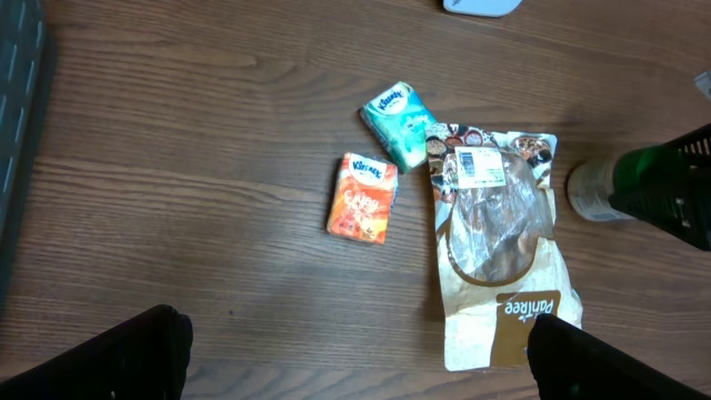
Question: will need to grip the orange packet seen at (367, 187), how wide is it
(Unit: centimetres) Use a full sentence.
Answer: The true width of the orange packet seen at (367, 187) is 5 centimetres.

